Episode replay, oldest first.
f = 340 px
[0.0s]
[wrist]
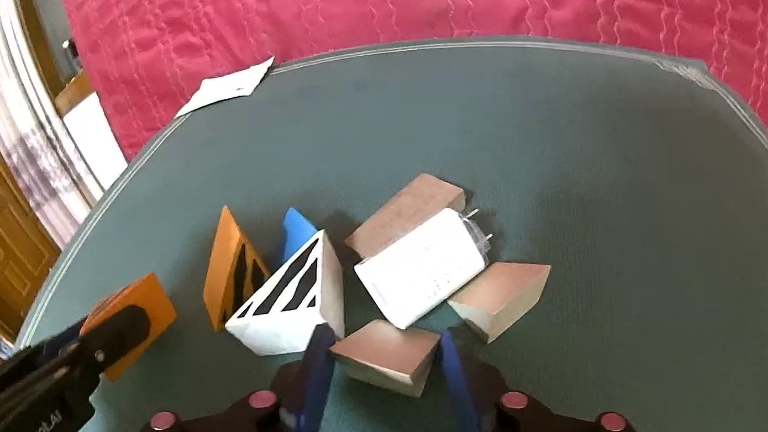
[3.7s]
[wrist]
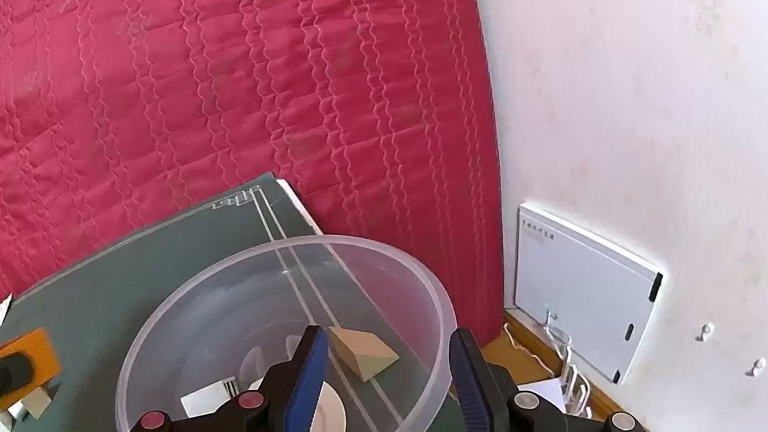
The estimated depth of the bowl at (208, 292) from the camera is 0.254 m.
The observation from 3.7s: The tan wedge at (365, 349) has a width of 0.034 m.
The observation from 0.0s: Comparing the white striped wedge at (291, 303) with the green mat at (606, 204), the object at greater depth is the green mat.
